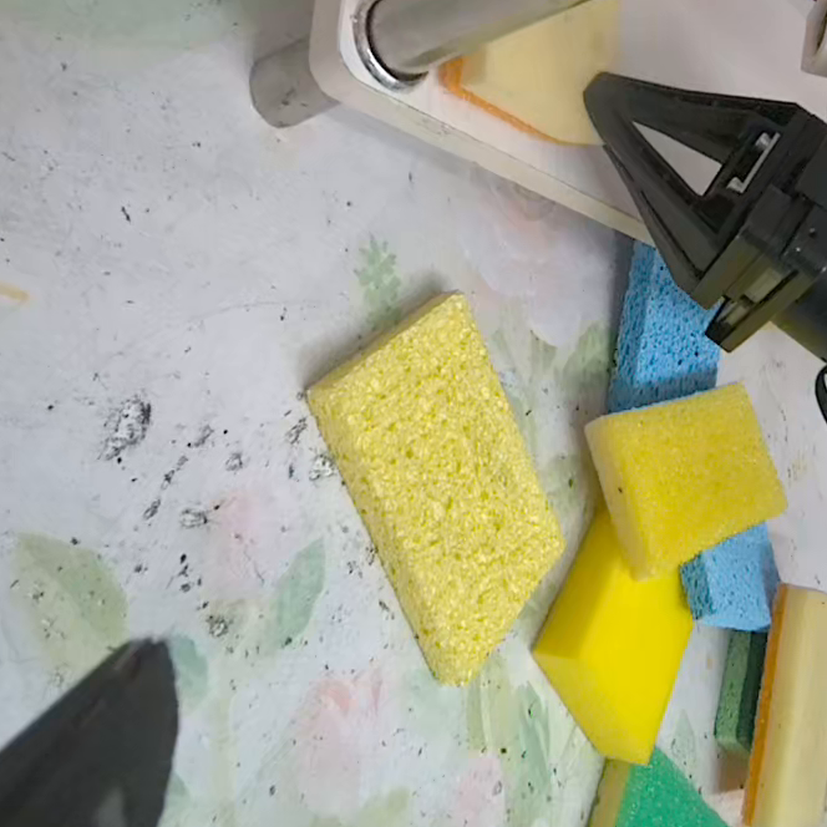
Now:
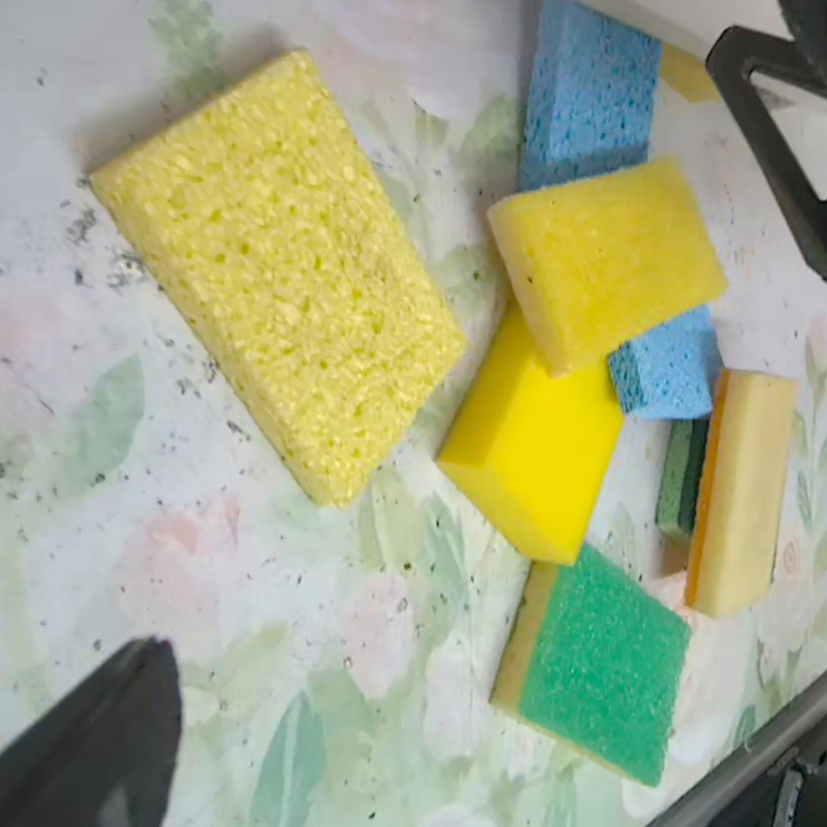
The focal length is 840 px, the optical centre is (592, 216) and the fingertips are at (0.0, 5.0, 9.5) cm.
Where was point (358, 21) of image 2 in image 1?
[494, 266]
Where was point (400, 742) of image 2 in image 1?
out of view
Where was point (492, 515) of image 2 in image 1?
[574, 708]
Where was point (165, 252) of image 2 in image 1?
[356, 455]
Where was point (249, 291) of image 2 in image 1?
[410, 489]
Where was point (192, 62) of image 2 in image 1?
[379, 302]
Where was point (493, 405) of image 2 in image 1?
[584, 603]
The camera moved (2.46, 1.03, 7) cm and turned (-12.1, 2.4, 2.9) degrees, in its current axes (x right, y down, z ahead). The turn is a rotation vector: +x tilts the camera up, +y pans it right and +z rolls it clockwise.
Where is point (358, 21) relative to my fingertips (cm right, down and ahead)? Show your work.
Match in image 1: (494, 266)
Lens distortion: small
Without the rotation = (494, 266) rotated by (12.1, -2.4, -2.9) degrees = (455, 93)
Shift in x = 455 - 358 = 97 px
Pixels from centre = 455 - 592 = -137 px
Depth = (focal length × move right - pixels from centre × move ahead) / shift = (840 × 2.46 - (-137) × 7) / 97 = (2066.4 - (-959)) / 97 = 3025.4 / 97 = 31.2 cm
Right of the camera ≈ -8.7 cm
Down from the camera ≈ -6.8 cm
Offset = (right, down, depth) - fingertips = (-8.7, -6.8, 31.2) - (0.0, 5.0, 9.5) = (-8.7, -11.8, 21.7) cm
Would closing now pinch that exact spot? no
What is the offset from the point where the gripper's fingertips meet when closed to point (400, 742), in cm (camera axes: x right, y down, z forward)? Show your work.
Match in image 1: out of view, so can't triangulate
Depth ≈ 29.8 cm
Right of the camera ≈ -6.8 cm
Down from the camera ≈ 17.5 cm
Offset = (right, down, depth) - fingertips = (-6.8, 17.5, 29.8) - (0.0, 5.0, 9.5) = (-6.8, 12.5, 20.3) cm
Would closing now pinch that exact spot? no
